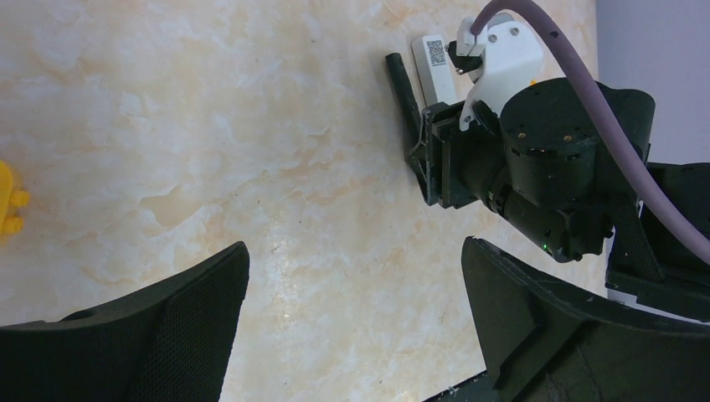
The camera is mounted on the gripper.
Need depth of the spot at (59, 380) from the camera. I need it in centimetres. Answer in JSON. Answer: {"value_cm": 5.5}
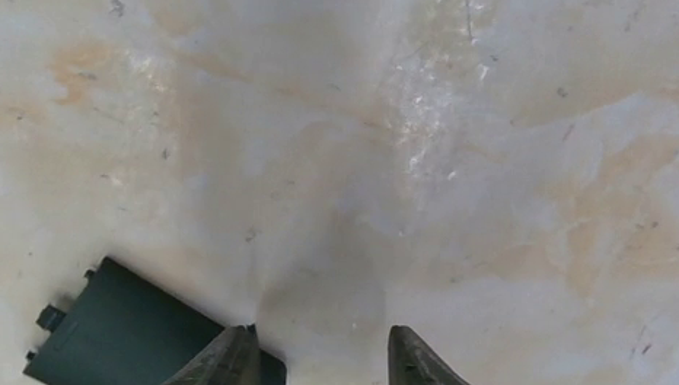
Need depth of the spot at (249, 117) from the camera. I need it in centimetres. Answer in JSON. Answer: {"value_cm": 13.6}
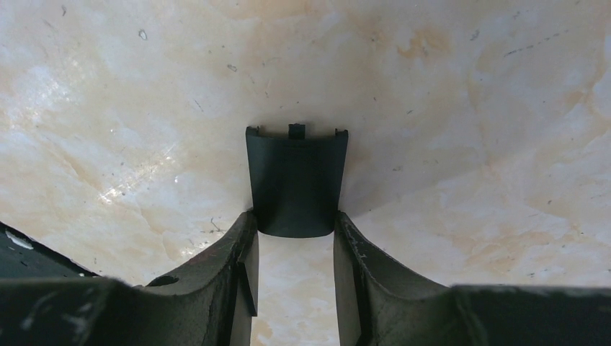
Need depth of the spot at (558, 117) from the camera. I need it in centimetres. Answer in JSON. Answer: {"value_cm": 11.4}
